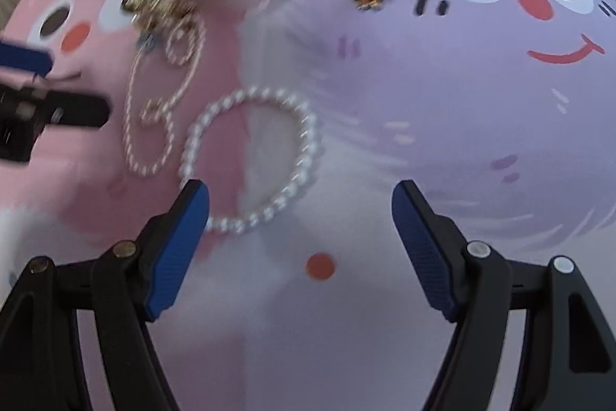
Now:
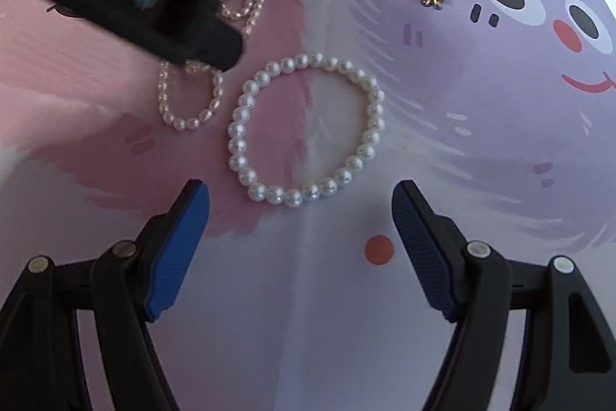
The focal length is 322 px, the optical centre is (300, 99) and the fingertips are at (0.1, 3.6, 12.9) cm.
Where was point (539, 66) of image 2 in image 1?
[498, 47]
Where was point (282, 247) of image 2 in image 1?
[233, 269]
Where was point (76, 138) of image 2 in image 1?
[69, 192]
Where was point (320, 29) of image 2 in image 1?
[256, 59]
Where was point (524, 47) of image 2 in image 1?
[480, 29]
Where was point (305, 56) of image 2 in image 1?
[240, 91]
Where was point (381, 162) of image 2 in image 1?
[316, 184]
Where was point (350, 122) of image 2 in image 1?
[285, 150]
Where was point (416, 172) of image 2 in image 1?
[353, 189]
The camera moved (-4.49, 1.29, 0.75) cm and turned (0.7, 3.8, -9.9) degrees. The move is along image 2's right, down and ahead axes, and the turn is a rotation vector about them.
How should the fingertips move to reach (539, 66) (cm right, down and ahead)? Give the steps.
In image 1: (498, 47)
Lens distortion: too large to triangulate
Depth by eye: about 17.2 cm
Right of the camera: about 16.1 cm
Down from the camera: about -2.2 cm
From the fingertips = (right, down, depth) - fingertips = (16.1, -2.2, 17.2) - (0.1, 3.6, 12.9) = (16.0, -5.8, 4.3) cm
Between the fingers? no
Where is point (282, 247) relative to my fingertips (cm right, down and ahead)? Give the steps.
In image 1: (233, 269)
Lens distortion: too large to triangulate
Depth by eye: about 12.0 cm
Right of the camera: about -0.7 cm
Down from the camera: about 6.0 cm
From the fingertips = (right, down, depth) - fingertips = (-0.7, 6.0, 12.0) - (0.1, 3.6, 12.9) = (-0.8, 2.4, -0.9) cm
Between the fingers? no
